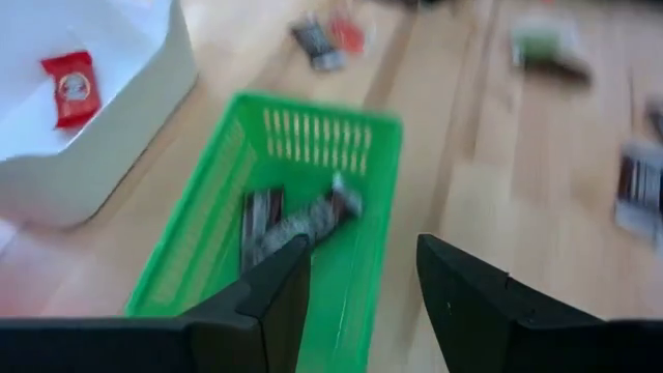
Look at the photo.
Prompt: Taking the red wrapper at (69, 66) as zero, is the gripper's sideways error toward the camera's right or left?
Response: Right

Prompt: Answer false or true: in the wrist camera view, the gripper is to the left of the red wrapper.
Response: False

